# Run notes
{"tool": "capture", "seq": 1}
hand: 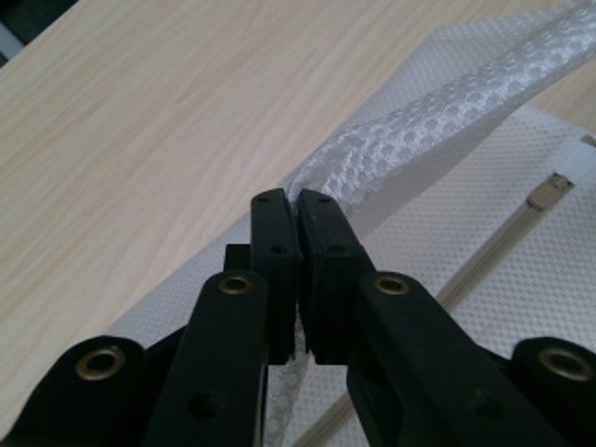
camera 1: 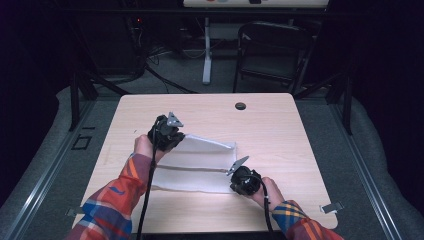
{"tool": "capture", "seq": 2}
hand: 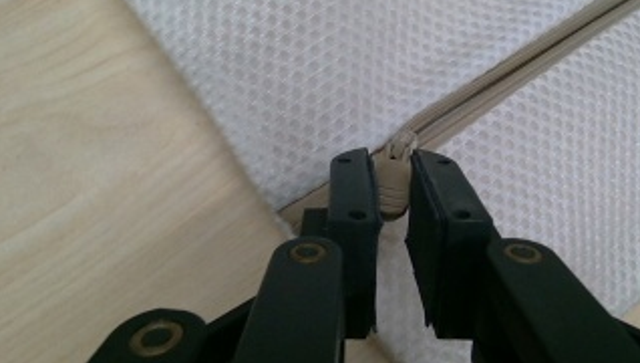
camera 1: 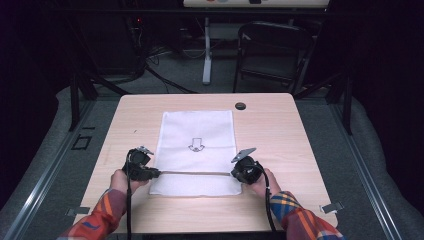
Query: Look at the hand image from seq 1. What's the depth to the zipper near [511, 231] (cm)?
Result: 23.7 cm
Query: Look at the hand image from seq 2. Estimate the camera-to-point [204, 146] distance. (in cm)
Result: 13.1 cm
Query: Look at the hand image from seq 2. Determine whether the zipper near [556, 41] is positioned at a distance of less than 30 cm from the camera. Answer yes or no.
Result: Yes
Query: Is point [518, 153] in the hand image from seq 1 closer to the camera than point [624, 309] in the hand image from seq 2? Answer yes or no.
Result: No
